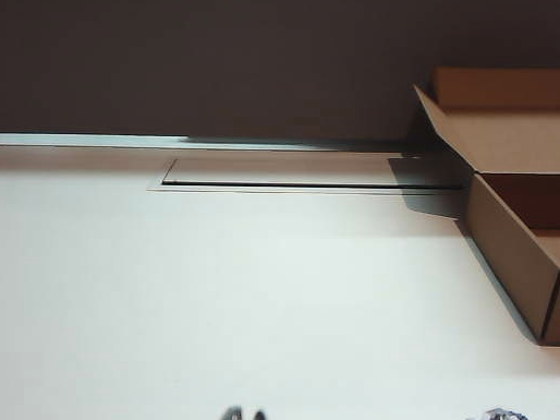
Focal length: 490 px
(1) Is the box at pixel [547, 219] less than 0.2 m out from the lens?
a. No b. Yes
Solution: a
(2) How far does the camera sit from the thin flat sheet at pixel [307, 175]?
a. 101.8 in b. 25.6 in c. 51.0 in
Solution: b
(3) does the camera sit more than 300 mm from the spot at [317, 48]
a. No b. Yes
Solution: b
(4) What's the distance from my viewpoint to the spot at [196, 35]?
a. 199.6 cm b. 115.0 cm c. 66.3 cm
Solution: c
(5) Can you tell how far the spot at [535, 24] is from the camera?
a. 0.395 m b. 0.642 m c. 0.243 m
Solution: b
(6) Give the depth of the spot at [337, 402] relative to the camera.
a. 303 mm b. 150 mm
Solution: a
